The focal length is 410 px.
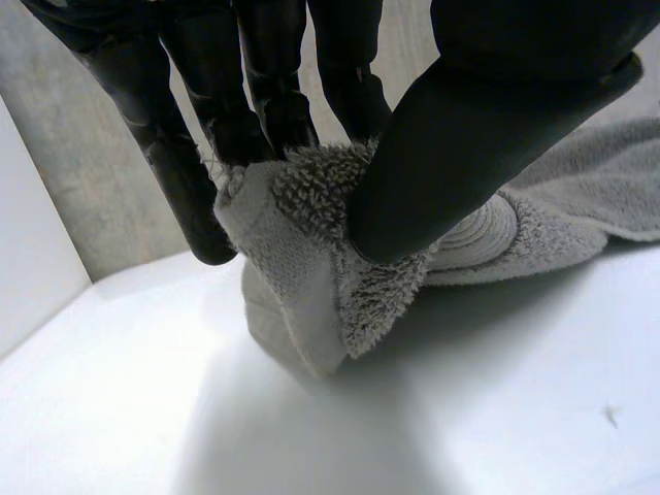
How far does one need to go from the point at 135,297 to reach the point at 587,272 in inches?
16.96

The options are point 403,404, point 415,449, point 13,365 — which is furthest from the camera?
point 13,365

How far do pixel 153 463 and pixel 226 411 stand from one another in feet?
0.13

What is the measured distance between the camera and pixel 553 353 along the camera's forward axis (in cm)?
18.6

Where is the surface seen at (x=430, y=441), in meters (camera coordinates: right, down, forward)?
(0.039, 0.075, 0.157)

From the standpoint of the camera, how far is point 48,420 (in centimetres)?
25.1

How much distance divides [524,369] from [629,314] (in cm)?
6.6

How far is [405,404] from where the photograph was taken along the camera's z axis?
180 millimetres

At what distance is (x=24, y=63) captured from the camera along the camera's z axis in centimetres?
53.3

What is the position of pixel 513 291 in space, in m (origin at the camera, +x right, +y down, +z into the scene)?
(0.110, 0.025, 0.245)

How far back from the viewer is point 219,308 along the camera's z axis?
0.35 meters

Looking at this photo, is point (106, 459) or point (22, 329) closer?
point (106, 459)

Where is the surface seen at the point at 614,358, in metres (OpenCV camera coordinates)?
(0.122, 0.046, 0.173)

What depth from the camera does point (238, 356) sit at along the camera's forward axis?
0.26m

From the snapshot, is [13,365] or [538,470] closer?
[538,470]

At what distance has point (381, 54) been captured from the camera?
0.59m

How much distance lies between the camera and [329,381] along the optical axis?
8.32 inches

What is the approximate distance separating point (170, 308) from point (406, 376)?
266 millimetres

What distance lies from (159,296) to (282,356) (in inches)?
9.41

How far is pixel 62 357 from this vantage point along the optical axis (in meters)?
0.35

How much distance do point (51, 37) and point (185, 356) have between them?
1.670 feet

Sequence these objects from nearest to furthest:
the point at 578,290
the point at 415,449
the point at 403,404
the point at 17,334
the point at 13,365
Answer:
the point at 415,449, the point at 403,404, the point at 578,290, the point at 13,365, the point at 17,334
